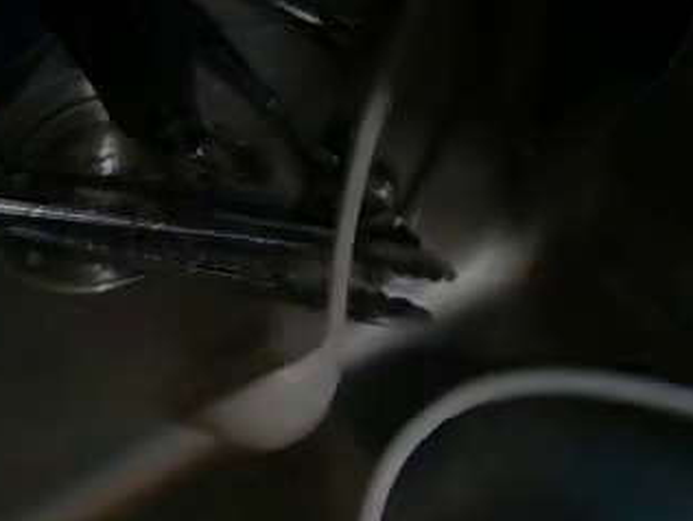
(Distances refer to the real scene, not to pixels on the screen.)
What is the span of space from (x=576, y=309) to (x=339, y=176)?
0.481 ft

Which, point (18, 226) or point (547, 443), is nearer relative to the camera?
point (18, 226)

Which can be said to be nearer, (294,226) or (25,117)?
(25,117)

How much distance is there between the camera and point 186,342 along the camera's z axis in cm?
41.2

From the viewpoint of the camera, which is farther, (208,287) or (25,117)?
(208,287)

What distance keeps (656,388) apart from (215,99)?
23.0 cm

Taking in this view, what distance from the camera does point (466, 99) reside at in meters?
0.41

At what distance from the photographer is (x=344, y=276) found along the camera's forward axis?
403 millimetres

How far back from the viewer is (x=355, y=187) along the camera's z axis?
1.302 feet

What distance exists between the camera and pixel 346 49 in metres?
0.36

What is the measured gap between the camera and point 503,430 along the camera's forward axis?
0.42m

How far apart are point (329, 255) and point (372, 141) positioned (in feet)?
0.18

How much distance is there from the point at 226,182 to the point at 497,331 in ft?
0.56

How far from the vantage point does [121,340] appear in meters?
0.40

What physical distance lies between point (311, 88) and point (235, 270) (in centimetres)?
8.9

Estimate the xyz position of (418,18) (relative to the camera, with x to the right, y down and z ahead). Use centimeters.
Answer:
(2.9, -10.2, 36.9)

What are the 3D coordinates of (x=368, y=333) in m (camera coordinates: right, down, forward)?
(0.010, 0.039, 0.462)

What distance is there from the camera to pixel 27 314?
0.37m

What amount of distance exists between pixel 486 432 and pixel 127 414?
0.578ft

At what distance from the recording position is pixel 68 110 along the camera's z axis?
1.104 ft

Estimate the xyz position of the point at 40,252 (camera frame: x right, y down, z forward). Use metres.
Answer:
(-0.131, -0.003, 0.358)
